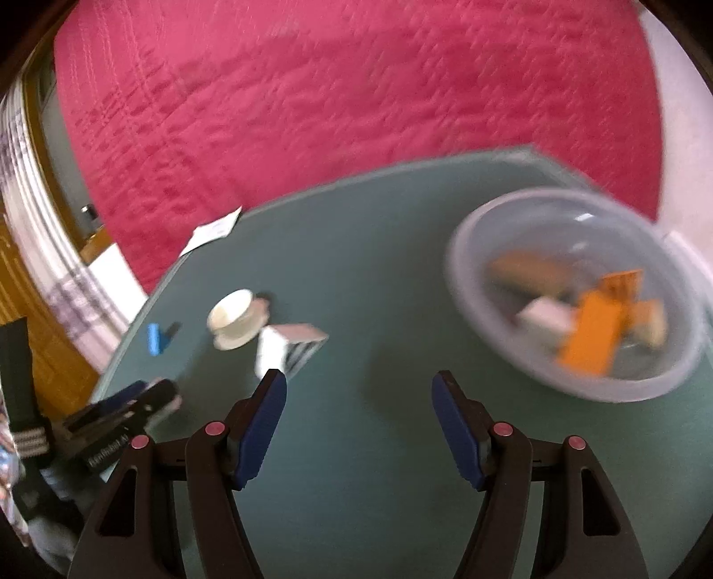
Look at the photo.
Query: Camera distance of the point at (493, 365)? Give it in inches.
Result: 6.1 in
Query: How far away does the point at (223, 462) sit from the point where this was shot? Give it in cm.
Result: 6.1 cm
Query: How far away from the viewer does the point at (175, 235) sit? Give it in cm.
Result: 60.9 cm
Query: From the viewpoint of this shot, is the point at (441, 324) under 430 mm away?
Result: Yes
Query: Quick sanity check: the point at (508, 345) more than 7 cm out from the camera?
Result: Yes
